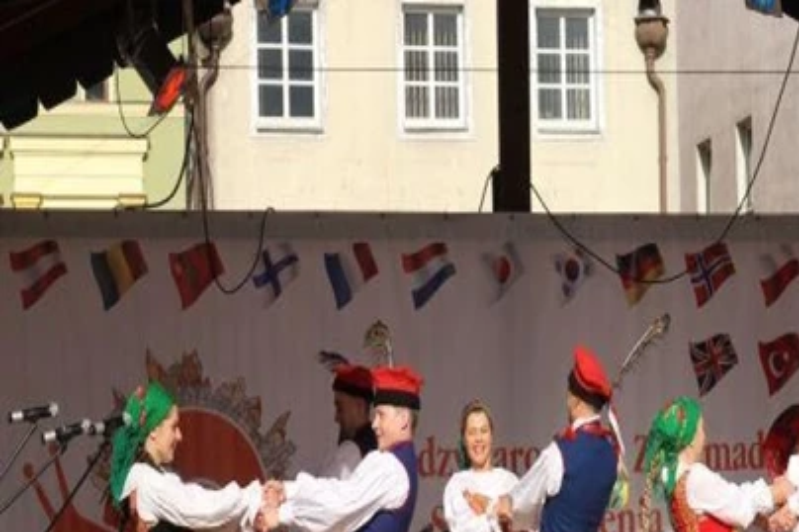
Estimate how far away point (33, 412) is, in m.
10.094
